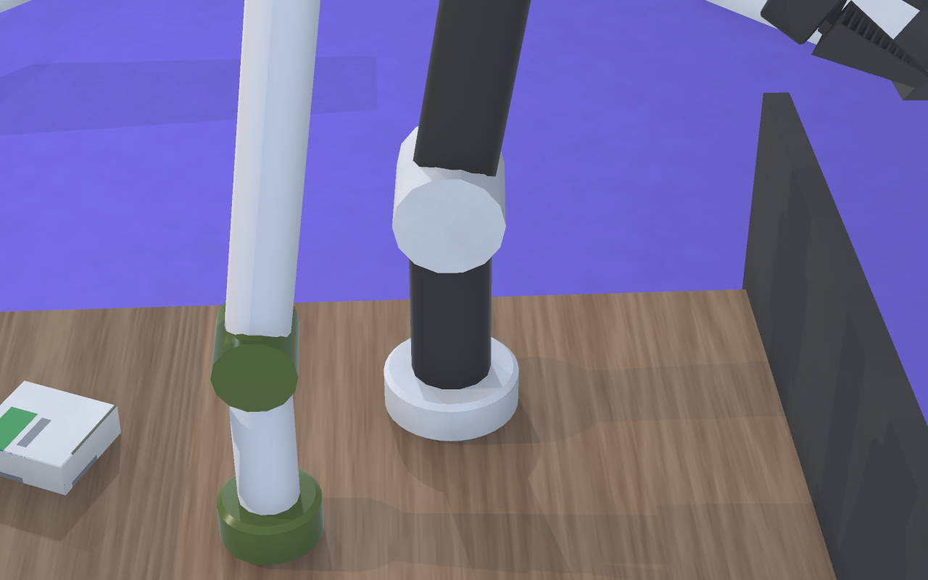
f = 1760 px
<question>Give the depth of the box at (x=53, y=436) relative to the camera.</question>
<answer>1.25 m</answer>
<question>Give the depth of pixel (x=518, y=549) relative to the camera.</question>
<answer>1.19 m</answer>
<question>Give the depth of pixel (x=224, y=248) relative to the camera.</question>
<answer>2.79 m</answer>
